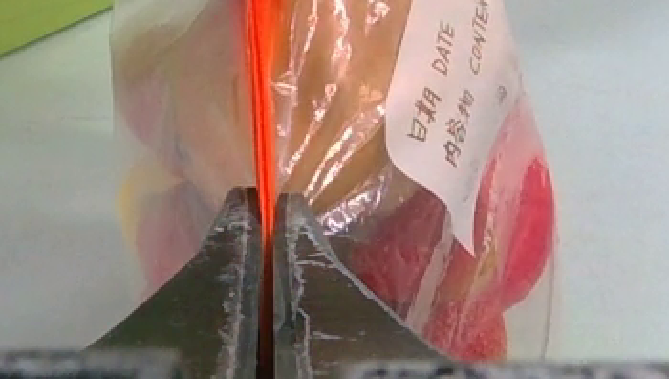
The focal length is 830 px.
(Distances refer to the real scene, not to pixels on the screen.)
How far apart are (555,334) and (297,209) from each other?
9.29 inches

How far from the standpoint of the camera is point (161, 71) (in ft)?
0.58

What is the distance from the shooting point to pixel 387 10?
0.570 ft

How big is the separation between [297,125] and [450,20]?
0.164 ft

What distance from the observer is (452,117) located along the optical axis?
0.577 feet

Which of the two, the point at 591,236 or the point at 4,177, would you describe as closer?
the point at 591,236

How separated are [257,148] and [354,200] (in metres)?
0.02

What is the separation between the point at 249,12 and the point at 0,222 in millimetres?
315

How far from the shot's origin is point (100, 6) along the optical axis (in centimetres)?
47.4

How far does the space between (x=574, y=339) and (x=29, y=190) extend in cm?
28.0

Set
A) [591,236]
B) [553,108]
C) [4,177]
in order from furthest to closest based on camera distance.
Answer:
[4,177], [553,108], [591,236]

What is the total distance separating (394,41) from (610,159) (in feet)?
0.76

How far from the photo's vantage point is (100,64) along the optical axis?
18.32 inches

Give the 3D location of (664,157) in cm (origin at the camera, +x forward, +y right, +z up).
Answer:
(37.0, 14.4, 1.5)

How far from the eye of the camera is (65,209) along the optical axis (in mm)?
421

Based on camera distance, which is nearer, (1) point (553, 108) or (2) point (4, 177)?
(1) point (553, 108)

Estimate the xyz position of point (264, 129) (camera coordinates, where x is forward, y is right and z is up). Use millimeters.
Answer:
(147, -13, 11)

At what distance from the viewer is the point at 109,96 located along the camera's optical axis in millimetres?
452

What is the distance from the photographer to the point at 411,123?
0.550 feet

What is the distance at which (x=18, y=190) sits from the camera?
1.423 ft

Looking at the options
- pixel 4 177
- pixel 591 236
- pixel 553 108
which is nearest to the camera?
pixel 591 236

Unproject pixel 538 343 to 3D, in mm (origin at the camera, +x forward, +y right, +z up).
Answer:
(335, 79, -59)
